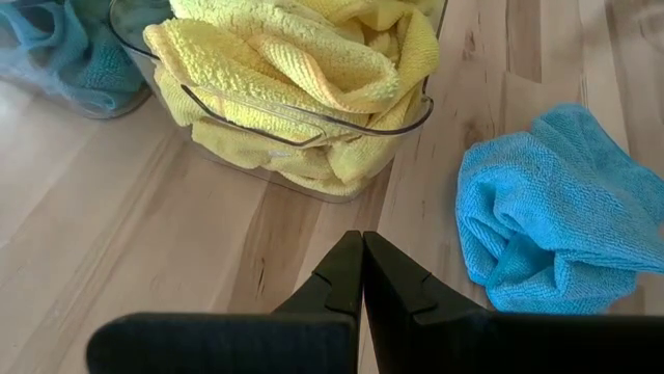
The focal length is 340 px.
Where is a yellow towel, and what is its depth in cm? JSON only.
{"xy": [335, 57], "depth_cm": 14.5}
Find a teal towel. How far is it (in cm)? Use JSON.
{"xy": [561, 201], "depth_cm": 21.2}
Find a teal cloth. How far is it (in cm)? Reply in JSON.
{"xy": [63, 53], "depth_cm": 20.4}
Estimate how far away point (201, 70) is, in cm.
12.6
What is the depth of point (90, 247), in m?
0.209
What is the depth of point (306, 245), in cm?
23.0
